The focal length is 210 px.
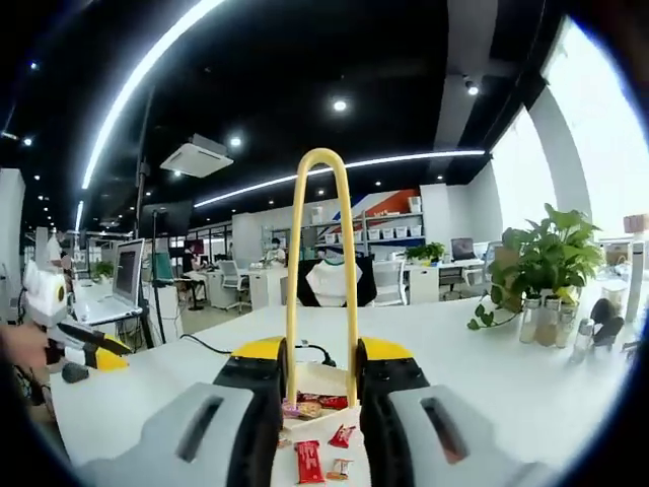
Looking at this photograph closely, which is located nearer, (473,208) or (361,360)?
(361,360)

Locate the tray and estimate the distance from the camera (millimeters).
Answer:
(322, 383), 378 millimeters

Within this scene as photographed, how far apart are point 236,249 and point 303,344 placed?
537.6 cm

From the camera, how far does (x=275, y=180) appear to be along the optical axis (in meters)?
4.16

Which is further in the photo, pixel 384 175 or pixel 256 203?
pixel 256 203

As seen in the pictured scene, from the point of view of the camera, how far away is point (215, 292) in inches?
149.43

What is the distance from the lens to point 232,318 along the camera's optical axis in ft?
10.39

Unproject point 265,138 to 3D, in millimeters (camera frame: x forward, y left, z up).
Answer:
(3062, 905, 1661)

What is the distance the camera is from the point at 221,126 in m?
2.53

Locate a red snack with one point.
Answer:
(307, 461)

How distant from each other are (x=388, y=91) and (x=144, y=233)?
3126 mm

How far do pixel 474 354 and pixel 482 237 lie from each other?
181.86 inches

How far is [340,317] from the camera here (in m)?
0.89

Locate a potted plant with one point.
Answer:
(536,269)

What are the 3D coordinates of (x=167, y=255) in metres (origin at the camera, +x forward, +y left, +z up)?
(1.511, 1.340, -0.115)

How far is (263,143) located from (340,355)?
11.364 ft

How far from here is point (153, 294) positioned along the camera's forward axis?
146.6 cm

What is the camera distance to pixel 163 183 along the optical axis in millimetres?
3663

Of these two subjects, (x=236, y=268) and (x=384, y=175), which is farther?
(x=384, y=175)

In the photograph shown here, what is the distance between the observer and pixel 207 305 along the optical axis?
3.92m
